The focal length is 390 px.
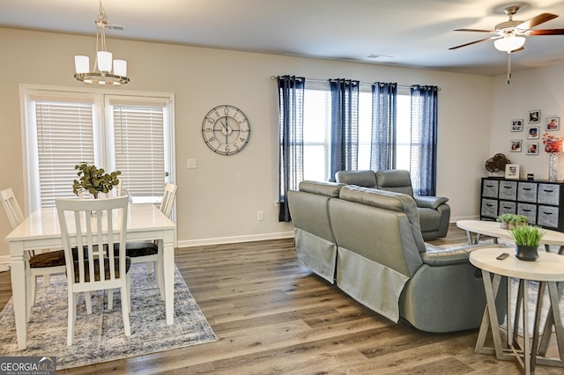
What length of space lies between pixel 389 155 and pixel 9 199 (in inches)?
203

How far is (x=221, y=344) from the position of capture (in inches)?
106

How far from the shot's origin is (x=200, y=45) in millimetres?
5203

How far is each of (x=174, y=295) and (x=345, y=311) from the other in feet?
4.98

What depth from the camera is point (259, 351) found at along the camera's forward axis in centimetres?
259

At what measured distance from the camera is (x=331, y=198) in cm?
356

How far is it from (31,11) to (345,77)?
4.16 m

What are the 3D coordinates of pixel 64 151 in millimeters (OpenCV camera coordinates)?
(-2647, -435, 4809)

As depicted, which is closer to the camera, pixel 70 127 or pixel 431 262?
pixel 431 262

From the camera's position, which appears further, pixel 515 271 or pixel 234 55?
pixel 234 55

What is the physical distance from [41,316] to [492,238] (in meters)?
5.60

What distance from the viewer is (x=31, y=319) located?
304 cm

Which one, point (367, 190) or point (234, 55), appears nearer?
point (367, 190)

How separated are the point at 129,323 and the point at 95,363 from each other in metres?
0.52

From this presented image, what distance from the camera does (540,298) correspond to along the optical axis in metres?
2.34

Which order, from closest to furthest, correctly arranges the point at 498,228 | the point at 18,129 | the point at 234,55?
the point at 498,228, the point at 18,129, the point at 234,55

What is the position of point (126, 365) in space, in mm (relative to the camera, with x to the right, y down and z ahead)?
(-948, 1088, 2406)

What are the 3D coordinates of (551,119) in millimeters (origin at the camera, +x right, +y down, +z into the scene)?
(4370, -1109, 6406)

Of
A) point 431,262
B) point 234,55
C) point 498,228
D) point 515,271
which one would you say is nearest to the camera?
point 515,271

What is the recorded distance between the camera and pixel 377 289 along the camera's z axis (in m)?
3.01

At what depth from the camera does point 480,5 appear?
150 inches

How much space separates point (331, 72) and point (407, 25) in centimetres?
179

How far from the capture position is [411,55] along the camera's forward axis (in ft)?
19.0
